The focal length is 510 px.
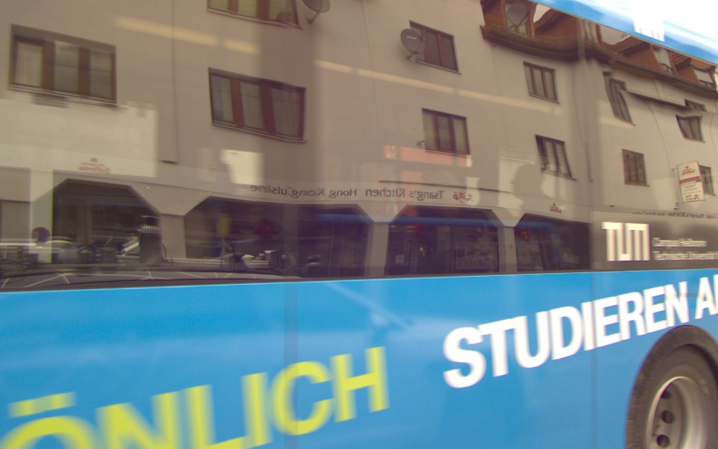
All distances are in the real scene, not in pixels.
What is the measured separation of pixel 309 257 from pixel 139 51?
1.22 meters

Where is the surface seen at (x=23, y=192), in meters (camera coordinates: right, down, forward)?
(-0.89, -0.08, 1.40)

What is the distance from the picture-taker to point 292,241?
3.44 metres

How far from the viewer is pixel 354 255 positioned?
10.0ft

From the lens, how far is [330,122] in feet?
13.6

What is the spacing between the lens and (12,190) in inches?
54.5

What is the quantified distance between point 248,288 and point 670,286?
2.55 m

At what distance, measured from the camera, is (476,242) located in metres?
4.80

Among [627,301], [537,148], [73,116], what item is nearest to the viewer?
[73,116]

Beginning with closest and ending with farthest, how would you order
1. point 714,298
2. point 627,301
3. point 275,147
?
point 627,301, point 714,298, point 275,147

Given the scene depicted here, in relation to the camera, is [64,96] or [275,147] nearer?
[64,96]

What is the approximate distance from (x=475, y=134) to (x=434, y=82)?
310 centimetres

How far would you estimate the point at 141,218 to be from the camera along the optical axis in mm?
2279

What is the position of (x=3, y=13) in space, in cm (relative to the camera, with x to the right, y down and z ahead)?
(-95, -54, 142)

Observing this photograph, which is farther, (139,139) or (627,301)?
(627,301)

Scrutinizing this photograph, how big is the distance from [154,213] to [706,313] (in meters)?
3.14

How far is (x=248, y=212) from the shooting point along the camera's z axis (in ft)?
13.8

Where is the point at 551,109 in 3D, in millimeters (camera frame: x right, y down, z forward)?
(1928, -1107, 4991)

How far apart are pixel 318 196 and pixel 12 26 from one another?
7.23 ft

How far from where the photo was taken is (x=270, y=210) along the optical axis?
4.24 metres

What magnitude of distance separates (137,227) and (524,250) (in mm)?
2250

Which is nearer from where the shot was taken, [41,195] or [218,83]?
[41,195]

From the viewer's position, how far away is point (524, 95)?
11.6 feet
